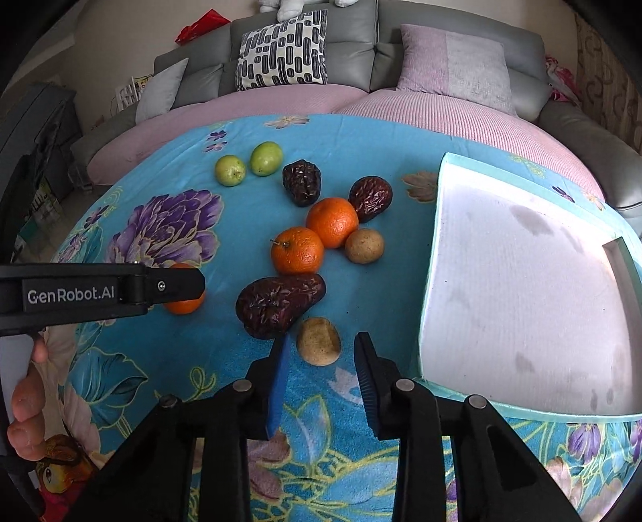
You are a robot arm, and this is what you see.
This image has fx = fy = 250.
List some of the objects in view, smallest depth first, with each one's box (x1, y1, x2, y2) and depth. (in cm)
1. dark red dried date: [235, 274, 326, 339], 12.9 cm
2. dark red dried date: [348, 176, 393, 223], 18.3 cm
3. dark red dried date: [282, 159, 321, 207], 21.0 cm
4. light gray pillow: [172, 64, 223, 109], 91.7 cm

